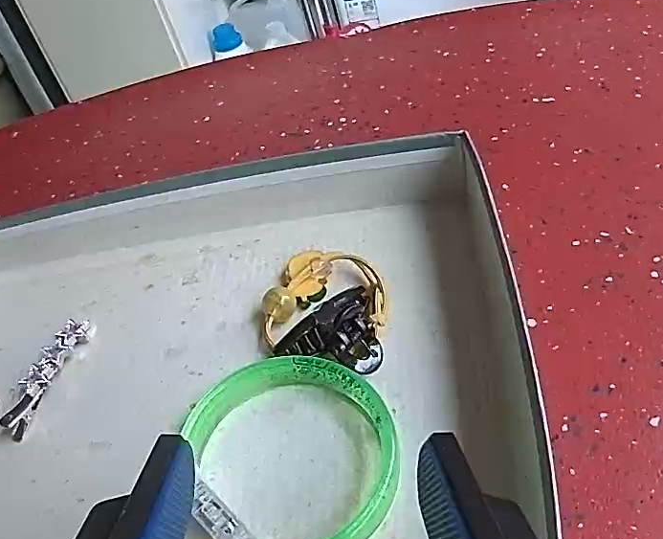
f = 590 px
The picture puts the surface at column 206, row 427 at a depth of 0.20 m.
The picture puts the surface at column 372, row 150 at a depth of 0.24 m.
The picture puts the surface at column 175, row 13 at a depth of 0.98 m.
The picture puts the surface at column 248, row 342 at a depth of 0.23 m.
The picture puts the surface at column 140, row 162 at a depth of 0.34 m.
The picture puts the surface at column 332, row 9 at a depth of 1.14 m.
